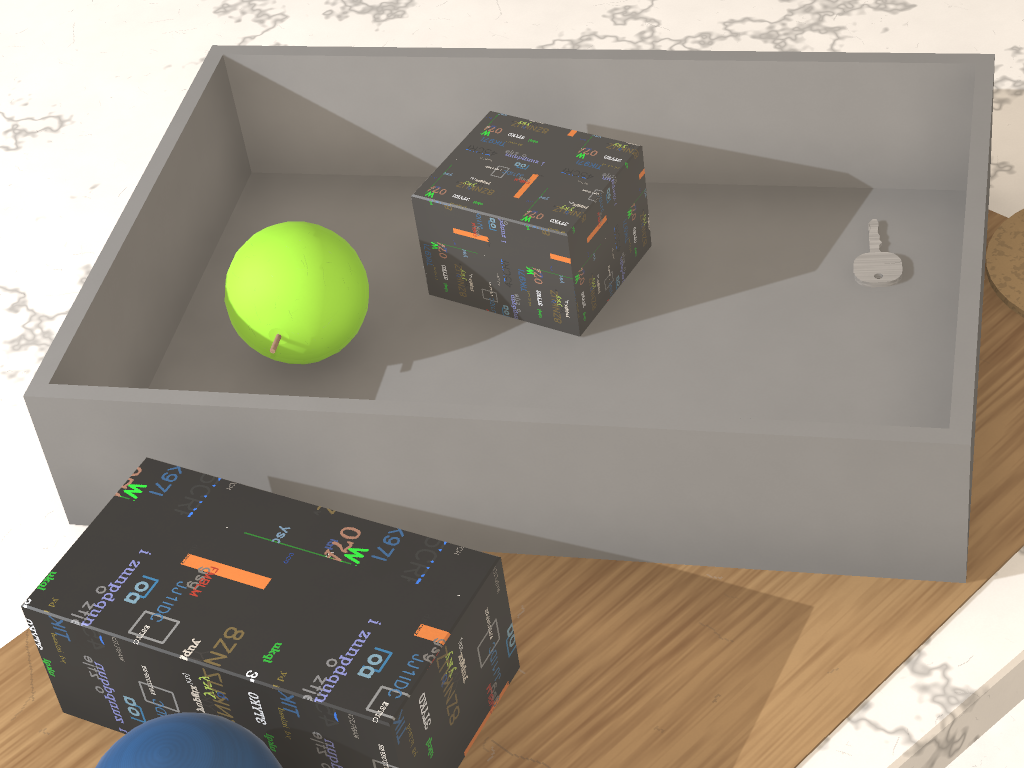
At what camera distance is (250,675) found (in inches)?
29.93

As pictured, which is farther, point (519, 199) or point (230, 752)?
point (519, 199)

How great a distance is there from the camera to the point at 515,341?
97.5cm

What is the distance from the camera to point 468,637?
2.558ft

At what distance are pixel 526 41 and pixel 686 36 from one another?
8.8 centimetres

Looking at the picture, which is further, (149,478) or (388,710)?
(149,478)

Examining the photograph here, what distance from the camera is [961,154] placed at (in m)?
1.01

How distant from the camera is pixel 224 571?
31.52 inches

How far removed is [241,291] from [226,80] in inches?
6.30

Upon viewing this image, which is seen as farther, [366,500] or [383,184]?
[383,184]

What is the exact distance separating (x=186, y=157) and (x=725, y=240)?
0.26 m

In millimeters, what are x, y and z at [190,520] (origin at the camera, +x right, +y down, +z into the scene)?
(-124, 53, 823)

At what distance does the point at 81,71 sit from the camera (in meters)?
1.20

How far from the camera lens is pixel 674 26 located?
45.85 inches

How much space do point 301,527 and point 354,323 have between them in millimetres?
165

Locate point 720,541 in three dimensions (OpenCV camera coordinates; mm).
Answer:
(83, 63, 850)

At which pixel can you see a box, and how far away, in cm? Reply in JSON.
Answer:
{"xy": [275, 624], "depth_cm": 77.7}

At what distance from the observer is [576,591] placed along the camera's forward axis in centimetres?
85.9
